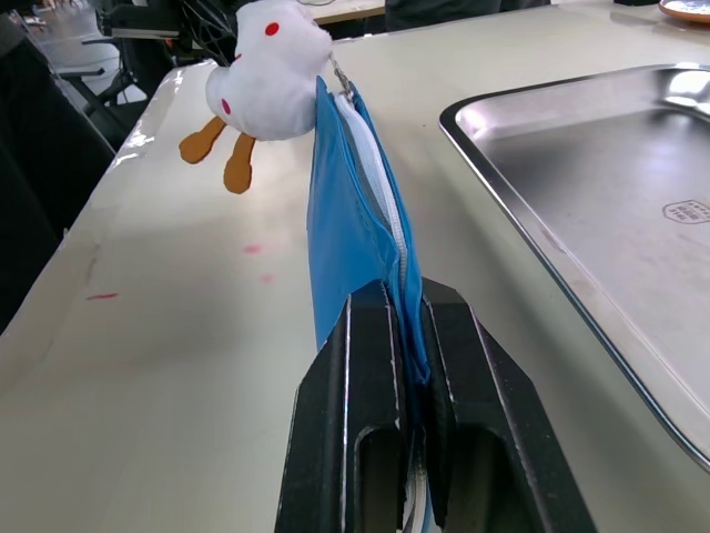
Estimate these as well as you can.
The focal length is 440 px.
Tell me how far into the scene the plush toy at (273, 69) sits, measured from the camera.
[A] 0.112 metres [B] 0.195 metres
[B]
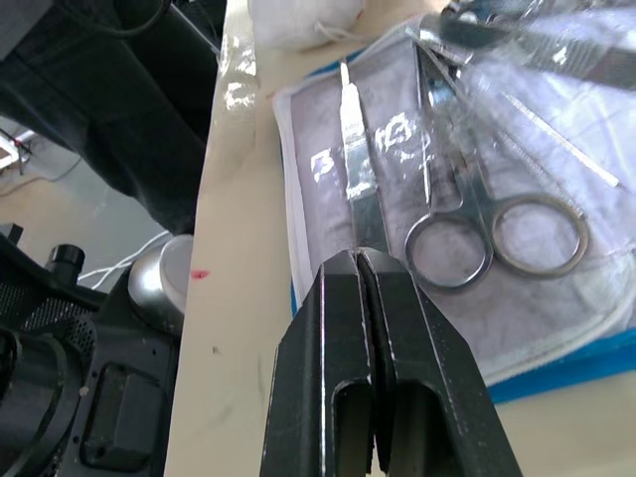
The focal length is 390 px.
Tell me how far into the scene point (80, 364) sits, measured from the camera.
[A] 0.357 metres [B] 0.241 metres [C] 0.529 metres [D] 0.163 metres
[B]
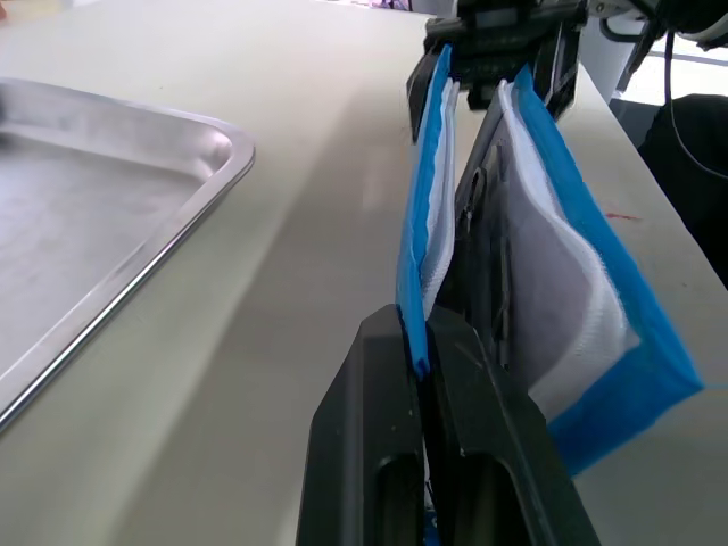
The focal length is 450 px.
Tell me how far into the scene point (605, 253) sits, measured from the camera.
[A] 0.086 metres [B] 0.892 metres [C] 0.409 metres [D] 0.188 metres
[A]
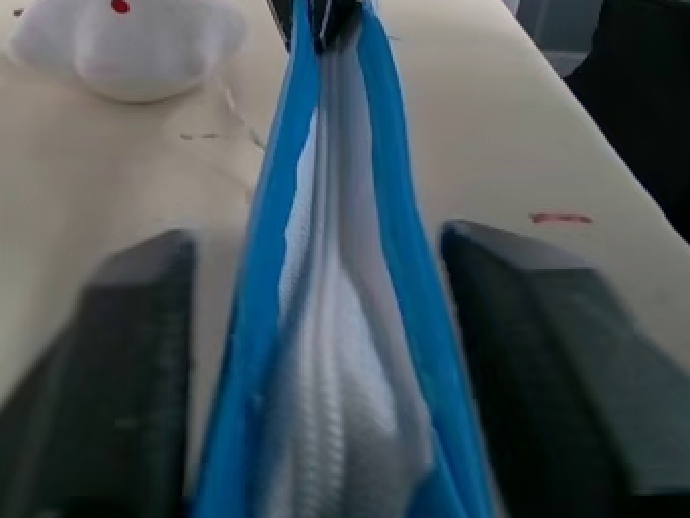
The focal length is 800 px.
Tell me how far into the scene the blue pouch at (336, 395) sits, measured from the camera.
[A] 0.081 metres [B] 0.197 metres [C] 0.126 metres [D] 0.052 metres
[A]
